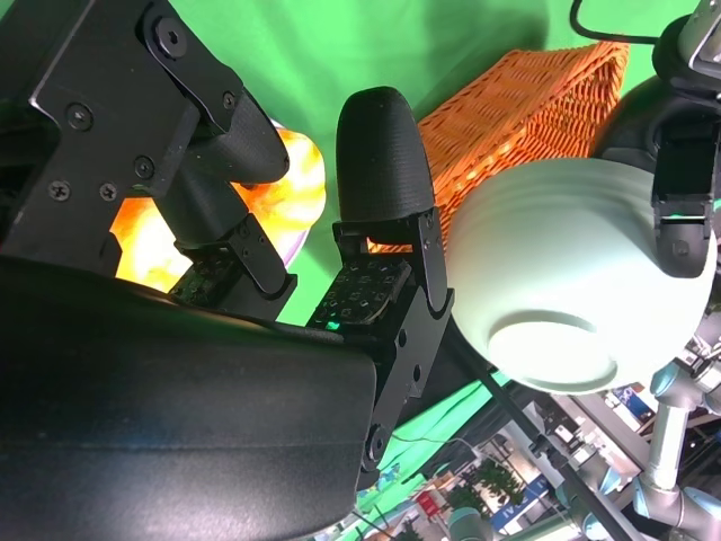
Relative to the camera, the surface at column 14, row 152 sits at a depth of 0.06m.
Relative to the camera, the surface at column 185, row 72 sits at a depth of 0.07m.
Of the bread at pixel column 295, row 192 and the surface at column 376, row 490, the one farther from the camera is the surface at column 376, row 490.
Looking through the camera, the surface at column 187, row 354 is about 0.05m away.
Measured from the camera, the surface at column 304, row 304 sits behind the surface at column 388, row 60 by 0.12m.
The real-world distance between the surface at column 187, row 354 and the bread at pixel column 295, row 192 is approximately 0.24m.
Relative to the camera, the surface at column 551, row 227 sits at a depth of 0.27m.
